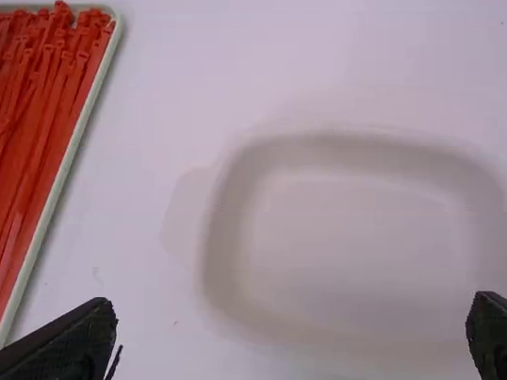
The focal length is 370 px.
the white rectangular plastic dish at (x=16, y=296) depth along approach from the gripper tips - 13.5 cm
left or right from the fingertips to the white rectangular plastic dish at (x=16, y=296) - left
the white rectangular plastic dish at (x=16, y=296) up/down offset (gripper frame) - 12.2 cm down
